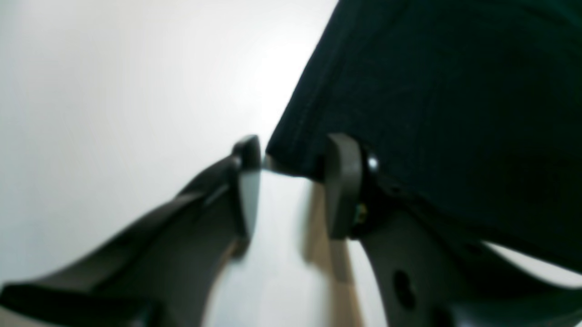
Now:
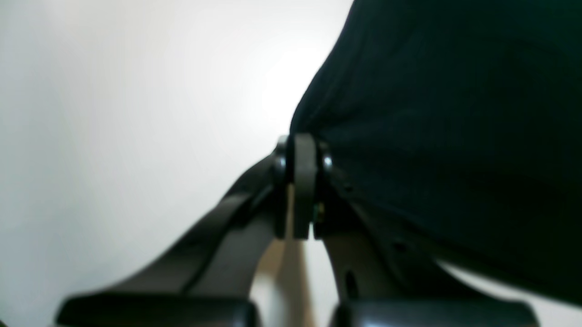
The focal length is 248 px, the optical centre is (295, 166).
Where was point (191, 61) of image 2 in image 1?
[154, 25]
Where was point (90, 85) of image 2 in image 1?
[35, 53]
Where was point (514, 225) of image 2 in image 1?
[521, 208]
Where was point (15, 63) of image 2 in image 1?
out of view
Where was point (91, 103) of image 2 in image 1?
[35, 74]
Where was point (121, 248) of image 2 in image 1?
[71, 241]
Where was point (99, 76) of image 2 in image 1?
[46, 43]
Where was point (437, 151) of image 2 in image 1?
[437, 126]
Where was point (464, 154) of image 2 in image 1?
[467, 129]
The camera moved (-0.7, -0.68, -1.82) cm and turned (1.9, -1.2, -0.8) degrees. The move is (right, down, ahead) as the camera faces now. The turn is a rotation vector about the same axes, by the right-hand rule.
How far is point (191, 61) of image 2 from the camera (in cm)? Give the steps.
Same point in image 1: (154, 25)
Lens distortion: small
Corrected for the turn = (154, 25) rotated by (-1.9, 1.2, 0.8) degrees = (165, 35)
Parallax in x = 165 - 191 = -26 px
Pixels from centre = 165 - 295 = -130 px
Depth = (focal length · move right - pixels from centre · move ahead) / parallax = (248 · (-0.7) - (-130) · (-1.82)) / (-26) = (-173.6 - 236.6) / (-26) = -410.2 / (-26) = 15.8 cm
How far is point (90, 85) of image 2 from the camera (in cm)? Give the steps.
Same point in image 1: (35, 53)
Lens distortion: too large to triangulate
Depth ≈ 14.5 cm
